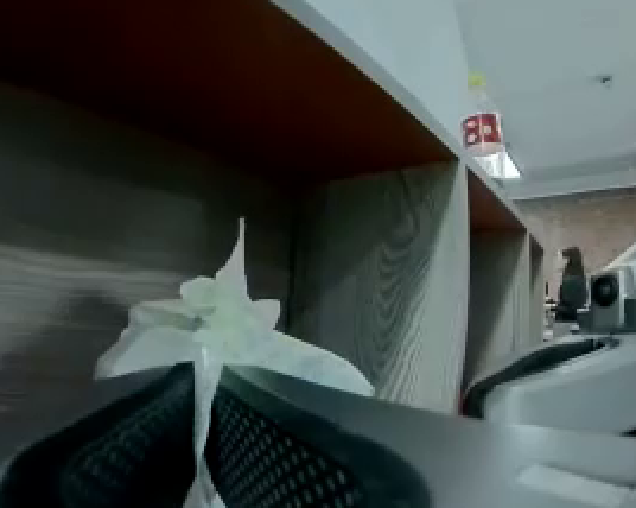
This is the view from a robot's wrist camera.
1. In three-dimensional space, how far apart are pixel (x=257, y=72) and pixel (x=331, y=195)? [inches] Reply in plain English.
~6.3in
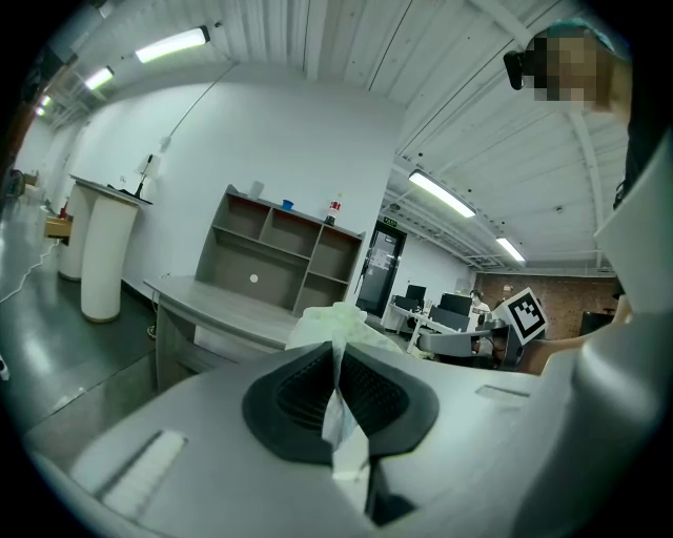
2. In three-dimensional space, how far apart are pixel (x=405, y=254) and pixel (x=444, y=286)? [inches] Reply in plain English.
~65.2in
